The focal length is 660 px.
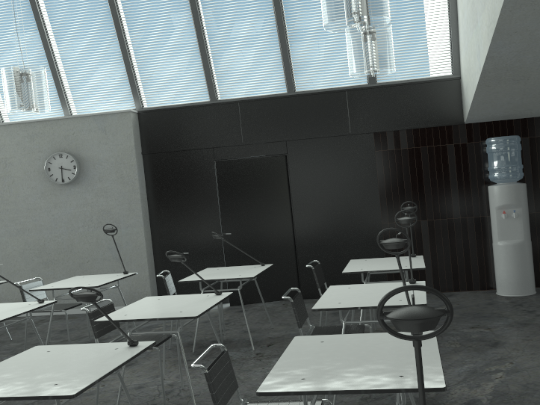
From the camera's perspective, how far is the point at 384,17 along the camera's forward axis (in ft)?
11.9

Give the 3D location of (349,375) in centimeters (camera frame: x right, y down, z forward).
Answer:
(31, 68, 259)

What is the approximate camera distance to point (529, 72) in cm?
590

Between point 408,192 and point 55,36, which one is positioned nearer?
point 408,192

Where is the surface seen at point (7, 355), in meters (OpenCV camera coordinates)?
(-2.56, 1.49, 6.52)

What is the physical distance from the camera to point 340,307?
4025 millimetres

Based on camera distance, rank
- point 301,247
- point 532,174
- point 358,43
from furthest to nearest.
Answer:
point 301,247 > point 532,174 > point 358,43

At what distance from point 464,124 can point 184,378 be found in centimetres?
454

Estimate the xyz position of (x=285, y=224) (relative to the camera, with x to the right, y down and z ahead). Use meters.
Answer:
(0.20, 0.28, 8.26)

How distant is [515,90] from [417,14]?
1.69 metres

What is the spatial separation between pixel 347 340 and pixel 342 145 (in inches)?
200

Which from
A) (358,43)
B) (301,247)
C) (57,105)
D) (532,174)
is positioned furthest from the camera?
(57,105)

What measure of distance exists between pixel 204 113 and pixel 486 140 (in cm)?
343

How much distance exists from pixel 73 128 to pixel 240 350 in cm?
412

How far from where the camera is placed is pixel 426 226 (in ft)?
25.8

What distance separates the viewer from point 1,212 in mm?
8756

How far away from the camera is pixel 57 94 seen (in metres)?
8.69

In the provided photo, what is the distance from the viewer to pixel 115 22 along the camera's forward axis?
8.16 meters

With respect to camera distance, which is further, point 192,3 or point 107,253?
point 107,253

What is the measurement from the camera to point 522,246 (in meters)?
7.21

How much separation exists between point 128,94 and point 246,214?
7.08 feet

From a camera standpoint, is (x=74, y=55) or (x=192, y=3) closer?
(x=192, y=3)

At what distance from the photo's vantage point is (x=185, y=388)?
16.0 feet
